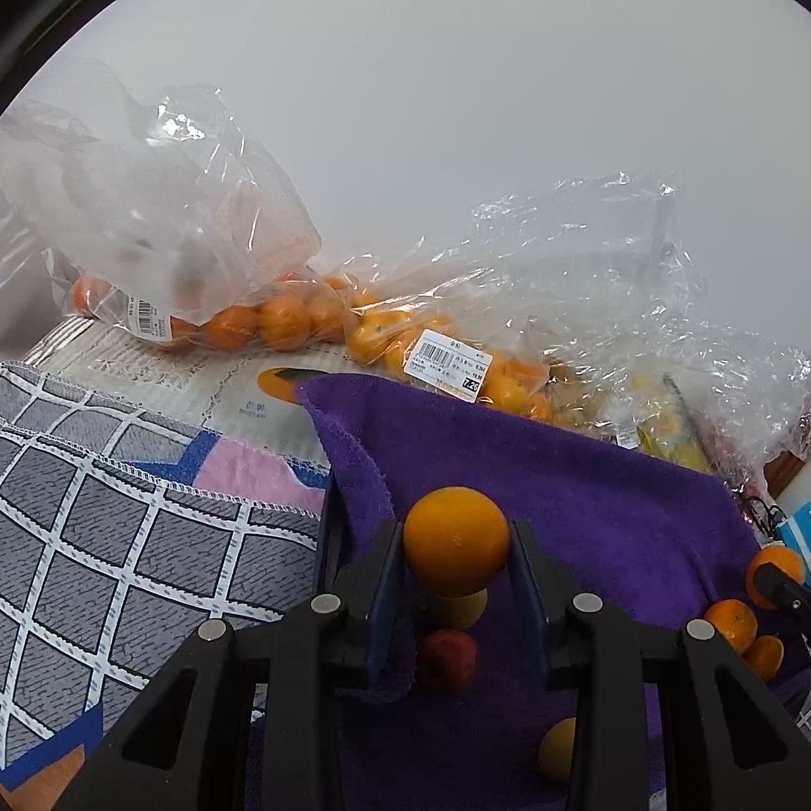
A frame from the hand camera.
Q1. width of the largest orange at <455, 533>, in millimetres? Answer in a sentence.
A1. The true width of the largest orange at <455, 533> is 31 mm.

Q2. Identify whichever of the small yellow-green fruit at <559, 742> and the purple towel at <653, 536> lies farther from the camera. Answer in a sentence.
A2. Checking the small yellow-green fruit at <559, 742> against the purple towel at <653, 536>, the farther from the camera turns out to be the purple towel.

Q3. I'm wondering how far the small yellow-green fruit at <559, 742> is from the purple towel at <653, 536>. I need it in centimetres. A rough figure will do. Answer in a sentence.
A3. The purple towel at <653, 536> and the small yellow-green fruit at <559, 742> are 18 cm apart.

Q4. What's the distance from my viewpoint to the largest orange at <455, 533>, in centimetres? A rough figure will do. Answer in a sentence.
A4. From the viewpoint of this photo, the largest orange at <455, 533> is 10 cm away.

